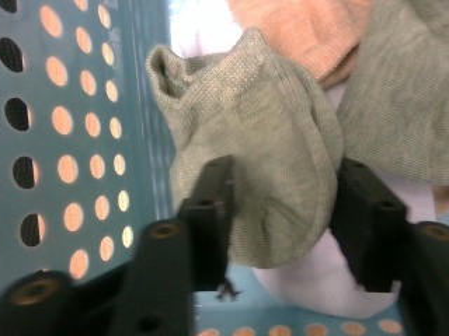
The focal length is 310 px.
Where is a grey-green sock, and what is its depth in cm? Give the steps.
Location: (240, 112)
Edge pixels: (234, 48), (277, 265)
Span in the image = sqrt((277 - 234)**2 + (265 - 48)**2) = 221 px
Actual span ~ 7.2 cm
Depth = focal length * actual span / span in the image = 310 * 7.2 / 221 = 10.1 cm
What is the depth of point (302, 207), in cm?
8.4
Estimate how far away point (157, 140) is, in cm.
14.3
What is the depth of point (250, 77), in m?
0.094
